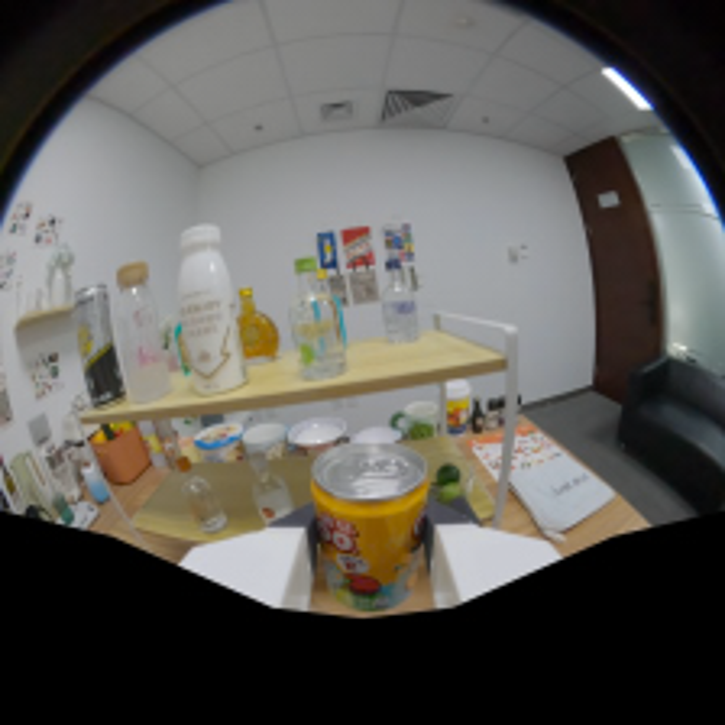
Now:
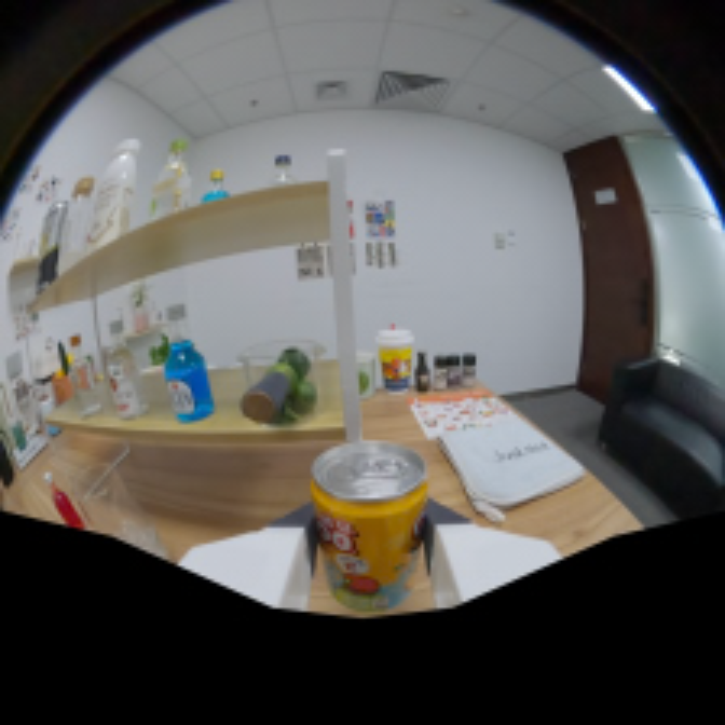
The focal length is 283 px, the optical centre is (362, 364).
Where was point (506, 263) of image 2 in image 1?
[521, 277]
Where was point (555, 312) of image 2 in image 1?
[569, 319]
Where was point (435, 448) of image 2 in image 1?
[504, 489]
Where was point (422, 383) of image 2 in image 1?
[477, 425]
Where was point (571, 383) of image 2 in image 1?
[587, 385]
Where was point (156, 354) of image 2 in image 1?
hidden
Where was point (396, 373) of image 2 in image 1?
[457, 420]
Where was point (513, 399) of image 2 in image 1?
[534, 407]
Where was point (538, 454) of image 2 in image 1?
[582, 485]
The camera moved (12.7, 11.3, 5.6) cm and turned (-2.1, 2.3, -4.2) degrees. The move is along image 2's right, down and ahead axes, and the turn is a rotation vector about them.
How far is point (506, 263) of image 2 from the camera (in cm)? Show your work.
Same point in image 1: (521, 277)
Lens distortion: too large to triangulate
Depth ≈ 196.9 cm
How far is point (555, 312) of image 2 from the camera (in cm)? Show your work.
Same point in image 1: (569, 319)
Lens distortion: too large to triangulate
Depth ≈ 210.8 cm
